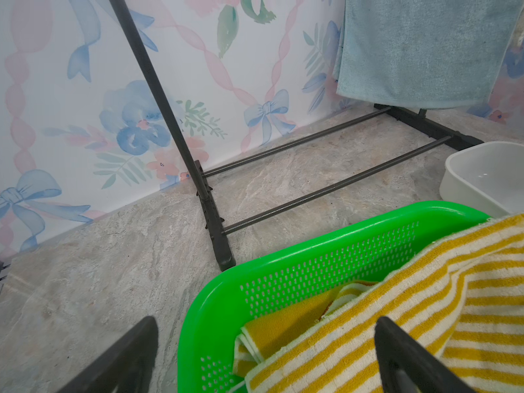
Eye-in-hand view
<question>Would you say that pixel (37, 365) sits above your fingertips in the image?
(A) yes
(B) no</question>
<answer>B</answer>
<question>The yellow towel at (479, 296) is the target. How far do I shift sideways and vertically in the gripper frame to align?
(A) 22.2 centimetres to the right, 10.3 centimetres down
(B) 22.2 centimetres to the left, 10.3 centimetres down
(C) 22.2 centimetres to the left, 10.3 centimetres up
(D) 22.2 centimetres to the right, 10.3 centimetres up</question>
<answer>A</answer>
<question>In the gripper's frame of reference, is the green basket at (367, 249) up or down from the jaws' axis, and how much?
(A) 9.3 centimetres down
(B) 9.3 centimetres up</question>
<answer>A</answer>
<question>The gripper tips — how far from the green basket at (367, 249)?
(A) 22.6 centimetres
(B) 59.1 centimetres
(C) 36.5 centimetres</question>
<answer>A</answer>
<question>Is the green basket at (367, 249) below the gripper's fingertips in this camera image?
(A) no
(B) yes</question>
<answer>A</answer>
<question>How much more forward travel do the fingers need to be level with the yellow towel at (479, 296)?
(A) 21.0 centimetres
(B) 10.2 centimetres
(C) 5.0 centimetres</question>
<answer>B</answer>
